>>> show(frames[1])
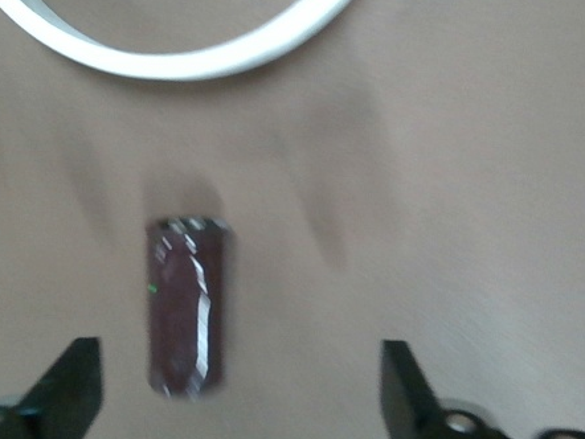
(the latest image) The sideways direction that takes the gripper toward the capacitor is left.
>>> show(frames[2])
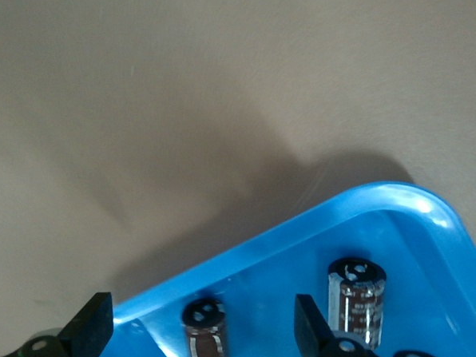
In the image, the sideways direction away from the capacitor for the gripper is left.
